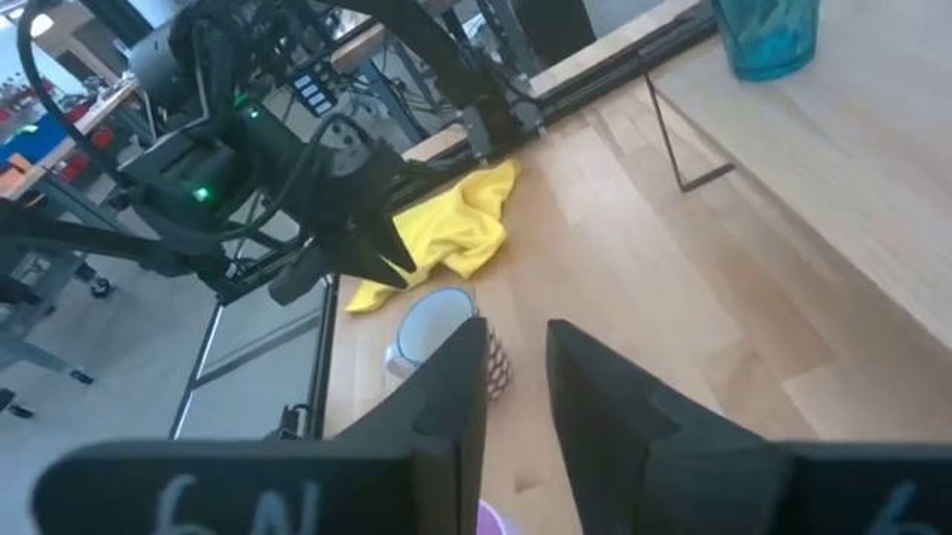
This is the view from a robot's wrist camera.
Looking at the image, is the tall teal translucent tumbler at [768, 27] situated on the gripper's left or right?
Right.

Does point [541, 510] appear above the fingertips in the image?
No.

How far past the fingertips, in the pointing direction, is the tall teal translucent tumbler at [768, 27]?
Approx. 32.0 centimeters.

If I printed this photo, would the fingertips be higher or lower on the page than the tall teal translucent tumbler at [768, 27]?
Lower.

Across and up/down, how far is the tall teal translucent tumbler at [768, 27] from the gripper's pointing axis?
Right 21.6 centimeters, then up 9.8 centimeters.

